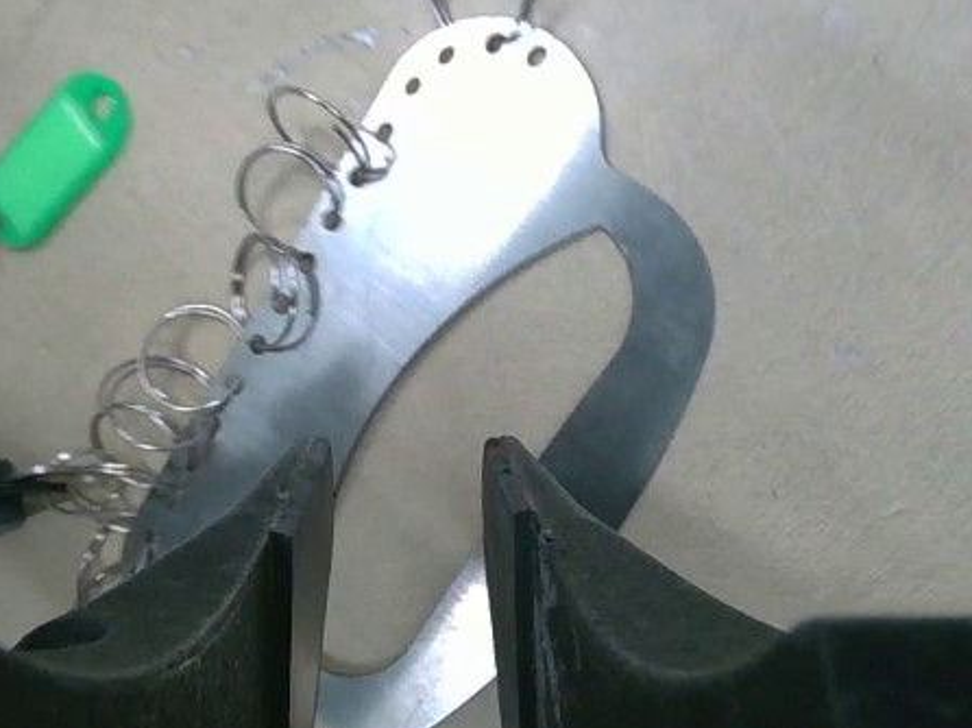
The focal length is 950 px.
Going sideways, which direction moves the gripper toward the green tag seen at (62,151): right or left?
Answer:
left
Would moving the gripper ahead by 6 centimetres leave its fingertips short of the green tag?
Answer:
Yes.
